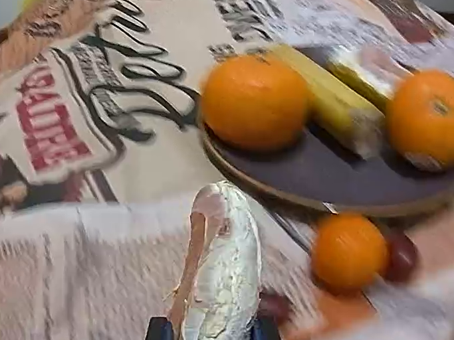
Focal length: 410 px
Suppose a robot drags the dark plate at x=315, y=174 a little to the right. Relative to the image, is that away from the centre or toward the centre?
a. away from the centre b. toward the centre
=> a
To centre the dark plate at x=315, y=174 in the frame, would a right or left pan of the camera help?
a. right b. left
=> a
